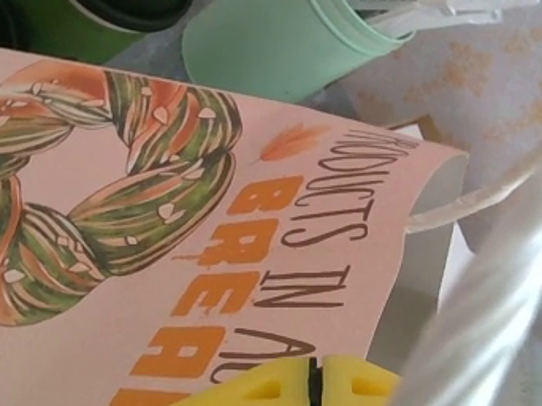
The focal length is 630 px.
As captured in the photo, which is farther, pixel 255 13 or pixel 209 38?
pixel 209 38

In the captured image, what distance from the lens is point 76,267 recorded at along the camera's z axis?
168mm

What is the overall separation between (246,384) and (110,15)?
0.926 feet

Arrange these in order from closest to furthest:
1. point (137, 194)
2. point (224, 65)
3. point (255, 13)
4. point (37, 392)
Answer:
point (37, 392)
point (137, 194)
point (255, 13)
point (224, 65)

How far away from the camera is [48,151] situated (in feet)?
0.607

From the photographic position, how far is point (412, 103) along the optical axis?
653 mm

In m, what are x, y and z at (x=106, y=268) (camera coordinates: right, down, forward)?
(-0.043, 0.017, 0.168)

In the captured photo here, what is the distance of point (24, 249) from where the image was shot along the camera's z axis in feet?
0.558

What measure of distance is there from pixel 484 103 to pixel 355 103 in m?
0.150

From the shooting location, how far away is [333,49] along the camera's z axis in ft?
1.367

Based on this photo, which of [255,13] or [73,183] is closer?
[73,183]

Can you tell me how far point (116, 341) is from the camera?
0.506ft

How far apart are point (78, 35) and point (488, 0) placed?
0.815 ft

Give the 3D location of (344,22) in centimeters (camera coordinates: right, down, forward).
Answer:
(4.8, -11.6, 39.3)

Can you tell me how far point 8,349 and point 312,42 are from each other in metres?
0.311

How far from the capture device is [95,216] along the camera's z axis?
175 millimetres

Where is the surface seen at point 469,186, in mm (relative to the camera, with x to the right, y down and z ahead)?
(211, -18, 649)

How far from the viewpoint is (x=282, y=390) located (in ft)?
0.266

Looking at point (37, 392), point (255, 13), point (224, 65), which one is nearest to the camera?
point (37, 392)

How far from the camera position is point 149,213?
0.176 m

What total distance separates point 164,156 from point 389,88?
20.32 inches

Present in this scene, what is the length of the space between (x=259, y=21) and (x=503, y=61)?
0.894ft

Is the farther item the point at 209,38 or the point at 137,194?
the point at 209,38
